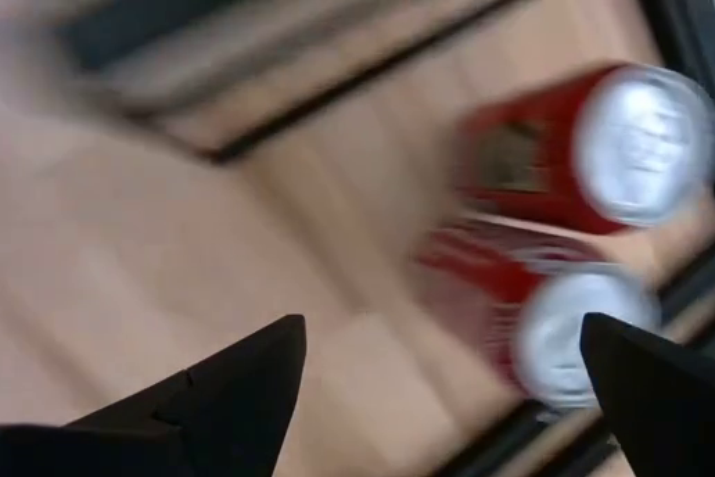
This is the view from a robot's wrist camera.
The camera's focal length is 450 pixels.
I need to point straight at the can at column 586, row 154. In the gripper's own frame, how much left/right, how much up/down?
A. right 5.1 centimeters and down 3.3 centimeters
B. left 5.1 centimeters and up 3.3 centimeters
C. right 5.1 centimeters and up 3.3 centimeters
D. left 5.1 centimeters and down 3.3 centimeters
C
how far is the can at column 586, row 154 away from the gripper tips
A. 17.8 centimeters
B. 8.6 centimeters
B
